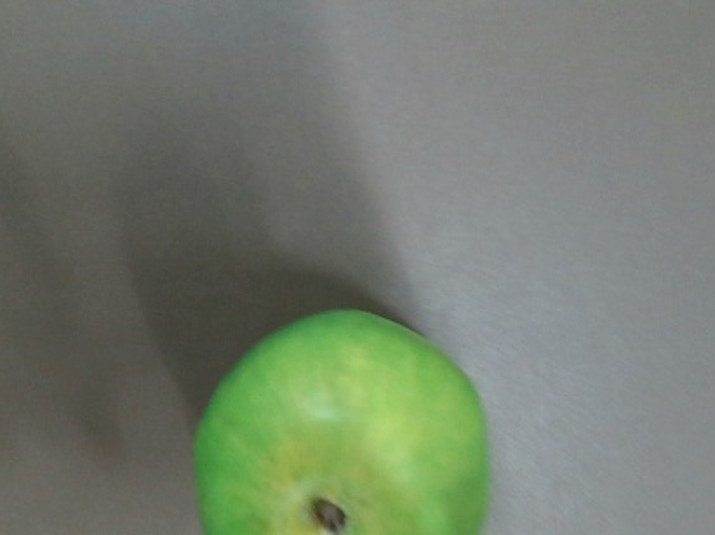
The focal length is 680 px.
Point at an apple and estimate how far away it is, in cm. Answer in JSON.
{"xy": [343, 440], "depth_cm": 14.5}
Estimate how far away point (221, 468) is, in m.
0.148
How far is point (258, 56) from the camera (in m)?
0.203
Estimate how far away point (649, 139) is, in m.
0.207
